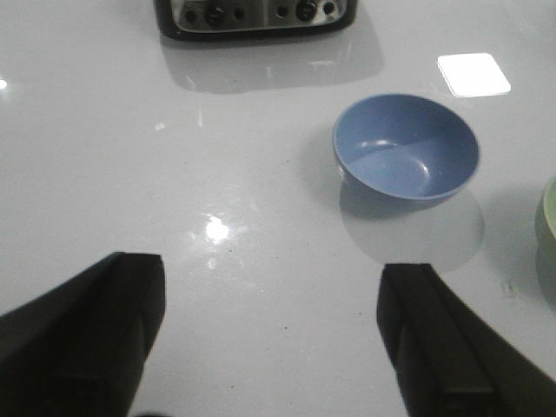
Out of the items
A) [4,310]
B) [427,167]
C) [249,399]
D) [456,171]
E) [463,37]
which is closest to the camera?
[249,399]

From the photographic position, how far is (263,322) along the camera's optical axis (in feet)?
1.159

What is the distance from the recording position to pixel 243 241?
1.309 feet

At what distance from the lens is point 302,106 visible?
0.511m

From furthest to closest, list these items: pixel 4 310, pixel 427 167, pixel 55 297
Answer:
pixel 427 167, pixel 4 310, pixel 55 297

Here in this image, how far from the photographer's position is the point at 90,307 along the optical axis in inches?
3.43

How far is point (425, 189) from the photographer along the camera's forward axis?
43.1cm

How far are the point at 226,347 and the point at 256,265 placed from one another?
75mm

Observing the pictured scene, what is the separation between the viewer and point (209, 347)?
34.2cm

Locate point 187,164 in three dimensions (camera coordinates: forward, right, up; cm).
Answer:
(45.5, -9.8, 2.6)

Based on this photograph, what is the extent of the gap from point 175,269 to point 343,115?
0.217 metres

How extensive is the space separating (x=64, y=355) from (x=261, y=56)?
1.759 feet

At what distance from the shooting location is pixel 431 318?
8.7cm

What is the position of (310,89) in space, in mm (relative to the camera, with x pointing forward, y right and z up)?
(529, 40, 123)

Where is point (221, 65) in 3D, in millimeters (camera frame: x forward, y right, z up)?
(557, -75, 161)

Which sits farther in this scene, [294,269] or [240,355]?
[294,269]

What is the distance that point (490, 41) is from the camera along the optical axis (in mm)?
591

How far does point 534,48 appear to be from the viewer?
58.1 centimetres

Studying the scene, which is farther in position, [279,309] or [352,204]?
[352,204]

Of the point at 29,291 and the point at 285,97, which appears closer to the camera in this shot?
the point at 29,291

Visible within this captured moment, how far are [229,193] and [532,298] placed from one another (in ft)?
0.946

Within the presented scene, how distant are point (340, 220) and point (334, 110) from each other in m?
0.155

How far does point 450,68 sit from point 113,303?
0.561m
